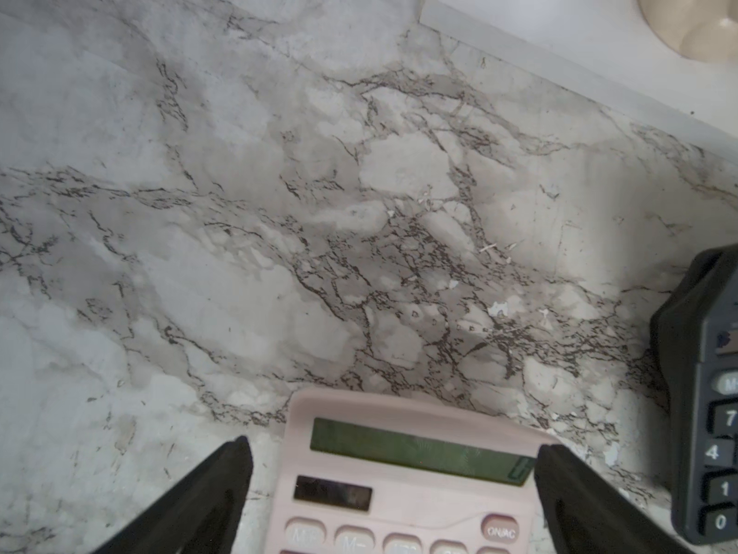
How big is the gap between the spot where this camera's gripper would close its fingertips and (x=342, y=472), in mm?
50

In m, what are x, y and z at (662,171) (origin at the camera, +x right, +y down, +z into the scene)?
(0.196, -0.066, 0.194)

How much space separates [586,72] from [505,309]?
14.9cm

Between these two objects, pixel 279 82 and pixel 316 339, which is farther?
pixel 279 82

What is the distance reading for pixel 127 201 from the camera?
0.176 meters

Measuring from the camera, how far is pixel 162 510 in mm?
71

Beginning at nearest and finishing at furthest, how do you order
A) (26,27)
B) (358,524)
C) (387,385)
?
(358,524) < (387,385) < (26,27)

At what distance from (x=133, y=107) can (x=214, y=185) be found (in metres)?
0.061

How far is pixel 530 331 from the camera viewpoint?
175 millimetres

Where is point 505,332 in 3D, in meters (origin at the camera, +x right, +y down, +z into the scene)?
(0.080, 0.030, 0.175)

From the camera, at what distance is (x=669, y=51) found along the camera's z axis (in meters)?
0.189

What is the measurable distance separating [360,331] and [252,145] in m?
0.117

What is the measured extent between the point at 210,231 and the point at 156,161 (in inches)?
1.87

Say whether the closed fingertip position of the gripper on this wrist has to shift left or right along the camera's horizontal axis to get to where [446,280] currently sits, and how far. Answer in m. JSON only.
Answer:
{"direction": "right", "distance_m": 0.039}

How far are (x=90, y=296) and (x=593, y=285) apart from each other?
28.0cm

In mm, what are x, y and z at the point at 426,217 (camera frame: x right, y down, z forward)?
(35, -33, 182)

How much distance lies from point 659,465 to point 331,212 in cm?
23.6

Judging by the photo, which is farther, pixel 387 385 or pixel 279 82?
pixel 279 82

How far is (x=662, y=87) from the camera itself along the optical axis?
0.186 m

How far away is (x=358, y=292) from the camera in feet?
0.572

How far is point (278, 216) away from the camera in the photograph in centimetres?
17.9

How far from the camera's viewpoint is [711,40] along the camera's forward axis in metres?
0.174

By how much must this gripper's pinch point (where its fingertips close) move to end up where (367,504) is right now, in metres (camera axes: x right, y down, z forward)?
(-0.007, 0.041, 0.040)

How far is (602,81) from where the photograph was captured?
187 millimetres

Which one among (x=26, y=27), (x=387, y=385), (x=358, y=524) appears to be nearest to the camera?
(x=358, y=524)

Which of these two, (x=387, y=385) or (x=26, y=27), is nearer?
(x=387, y=385)

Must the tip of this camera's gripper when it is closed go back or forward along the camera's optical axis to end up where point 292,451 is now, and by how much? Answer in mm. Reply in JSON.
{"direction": "forward", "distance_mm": 37}
